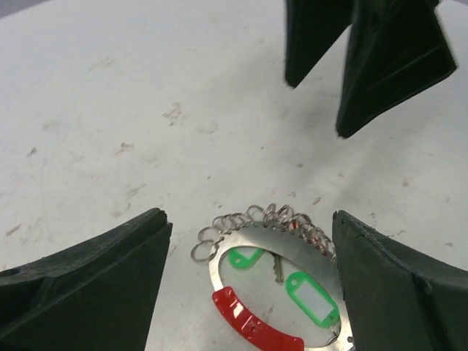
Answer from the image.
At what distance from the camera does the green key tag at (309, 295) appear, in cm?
25.4cm

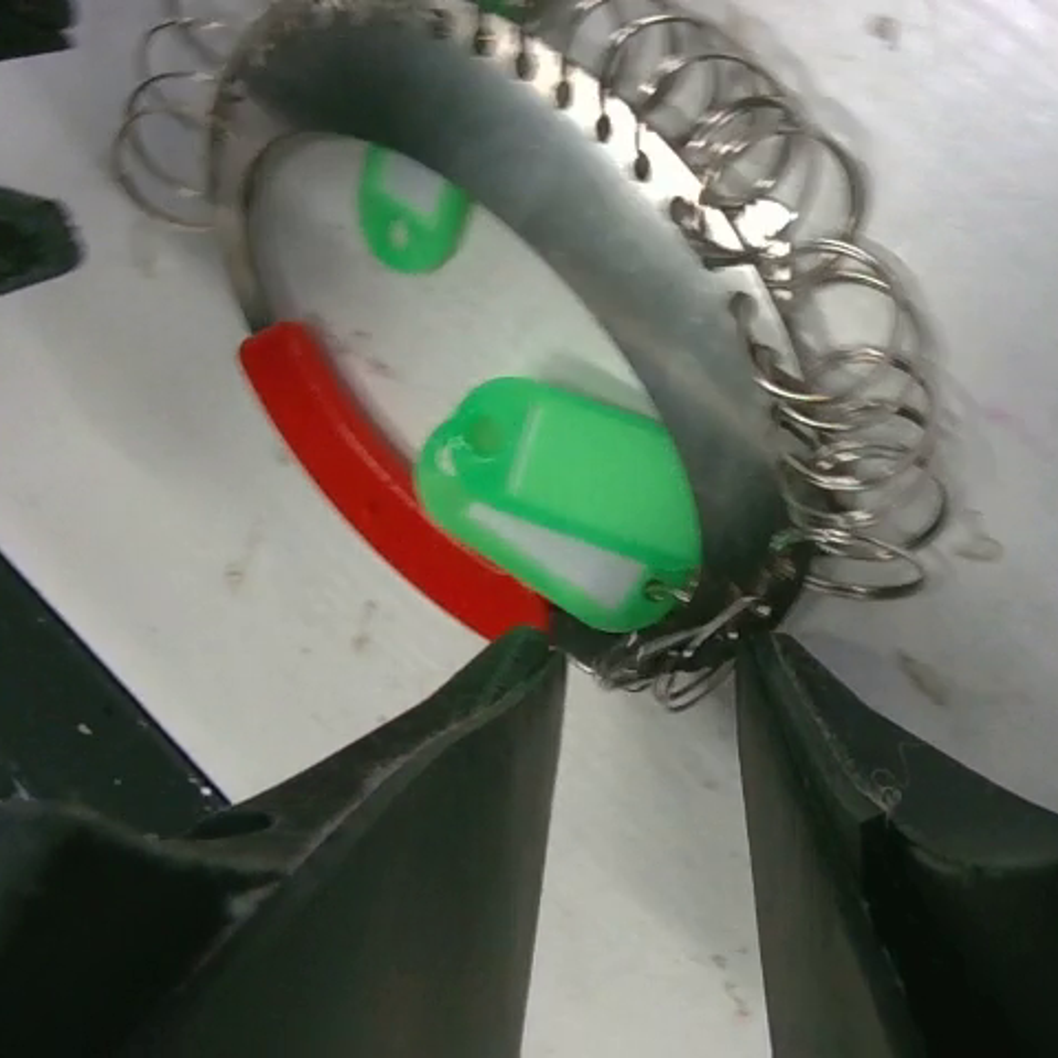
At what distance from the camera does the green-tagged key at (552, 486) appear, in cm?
15.1cm

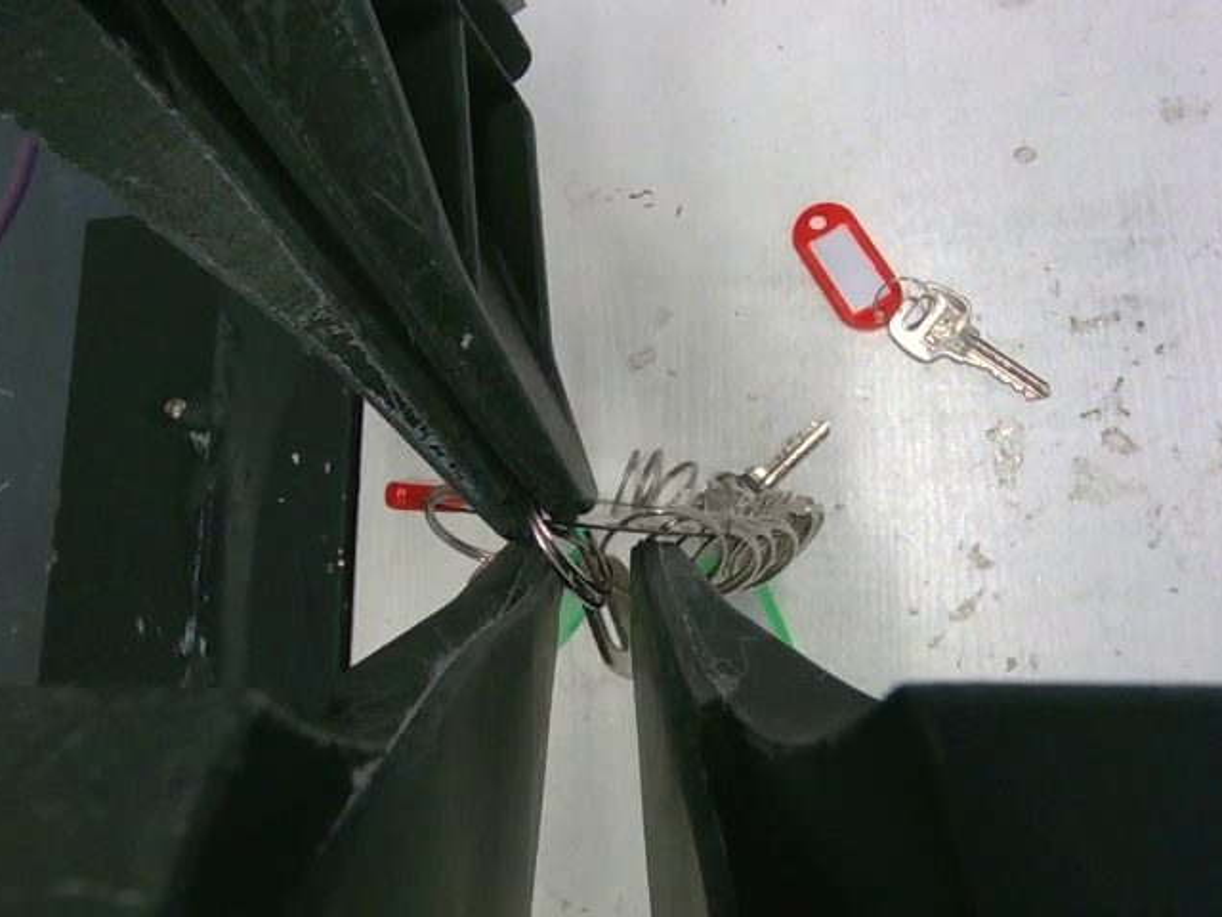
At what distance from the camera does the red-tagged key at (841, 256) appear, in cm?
28.2cm

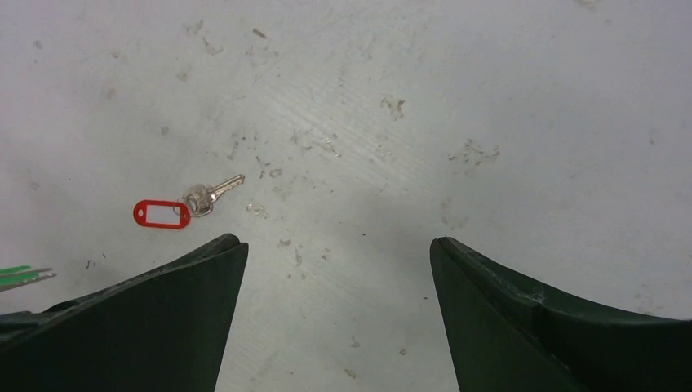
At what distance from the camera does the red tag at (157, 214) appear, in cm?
28.9cm

